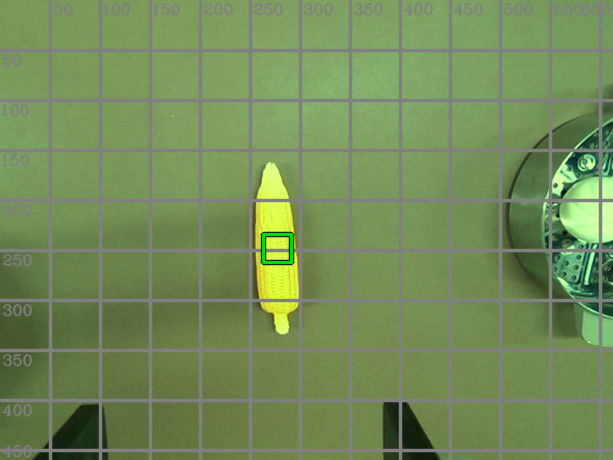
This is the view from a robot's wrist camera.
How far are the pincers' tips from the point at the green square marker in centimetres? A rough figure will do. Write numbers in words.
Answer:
Thirty-nine centimetres
